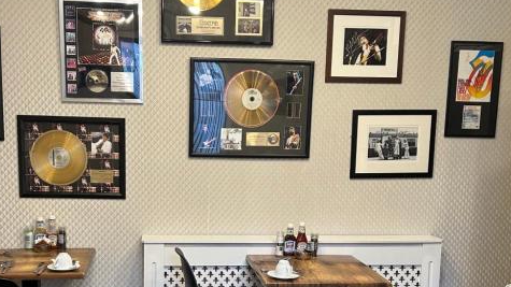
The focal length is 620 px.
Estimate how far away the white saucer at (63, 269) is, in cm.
327.1
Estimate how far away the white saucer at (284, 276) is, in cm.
327.5
